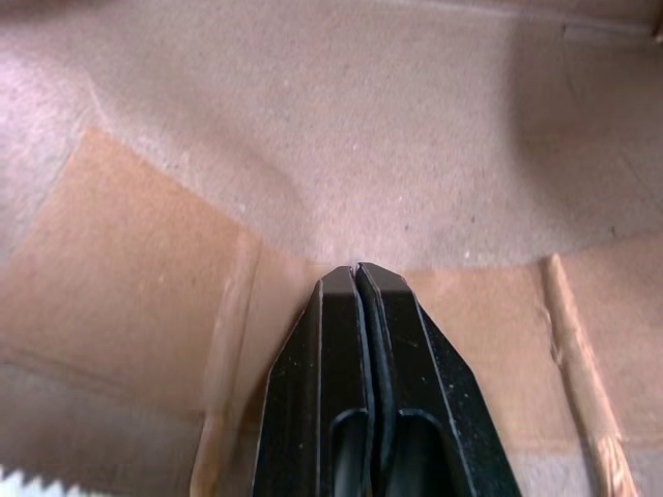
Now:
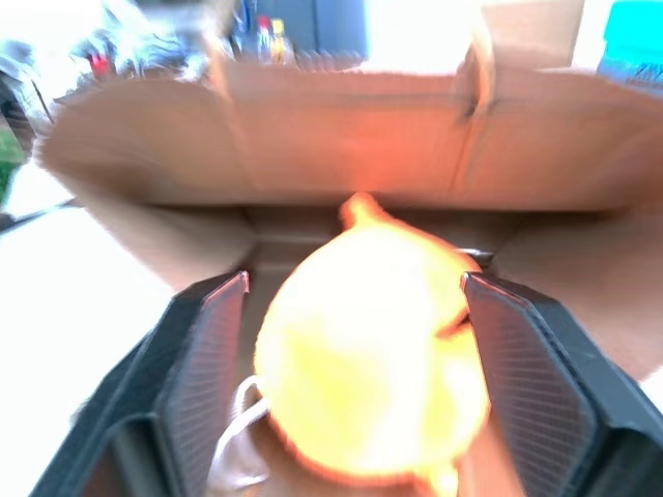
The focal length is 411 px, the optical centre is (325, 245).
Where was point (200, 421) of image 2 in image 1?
on the gripper
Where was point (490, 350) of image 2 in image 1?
on the gripper
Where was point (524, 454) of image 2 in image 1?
on the gripper
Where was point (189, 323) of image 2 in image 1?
on the gripper
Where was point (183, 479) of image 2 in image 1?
on the gripper
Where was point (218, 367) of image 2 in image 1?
on the gripper
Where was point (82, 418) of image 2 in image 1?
on the gripper
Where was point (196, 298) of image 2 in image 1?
on the gripper
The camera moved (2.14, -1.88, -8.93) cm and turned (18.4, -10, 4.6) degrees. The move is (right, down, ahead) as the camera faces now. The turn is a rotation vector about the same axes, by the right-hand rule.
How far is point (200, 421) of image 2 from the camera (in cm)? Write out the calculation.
In image 1: it moves with the camera, so can't triangulate
Depth ≈ 6.8 cm
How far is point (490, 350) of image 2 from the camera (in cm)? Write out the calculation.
In image 1: it moves with the camera, so can't triangulate
Depth ≈ 8.9 cm
